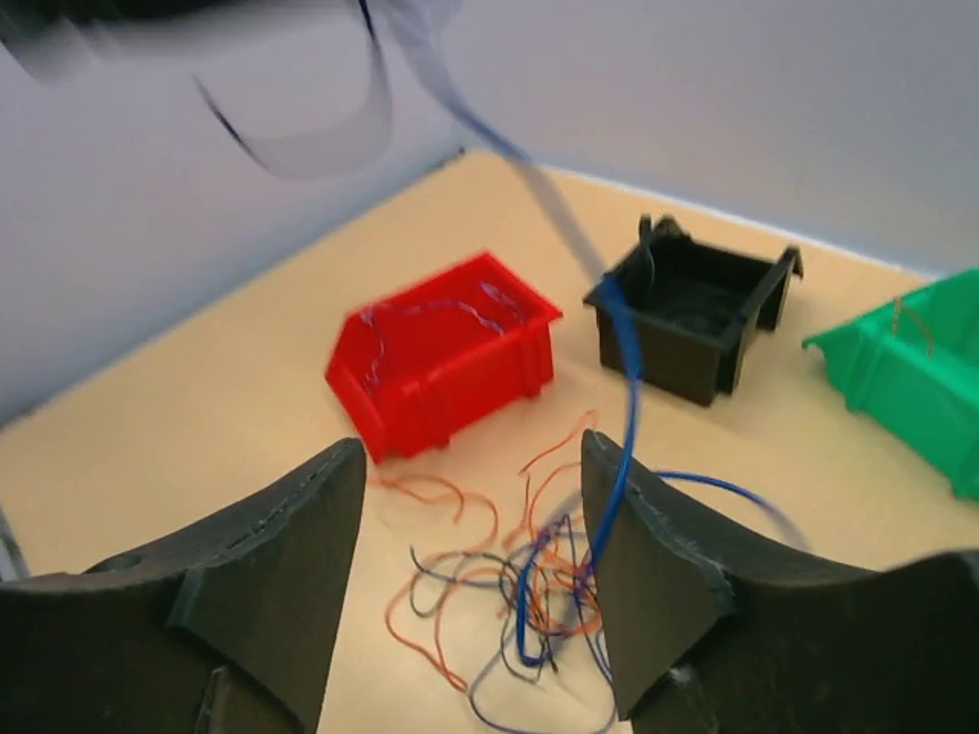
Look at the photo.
(1) From the jaws, how far left or right is the green plastic bin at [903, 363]?
Solution: 28.2 centimeters right
(2) The green plastic bin: still ahead of the fingertips after they advance 40 centimeters in the direction they face? Yes or no?
Solution: no
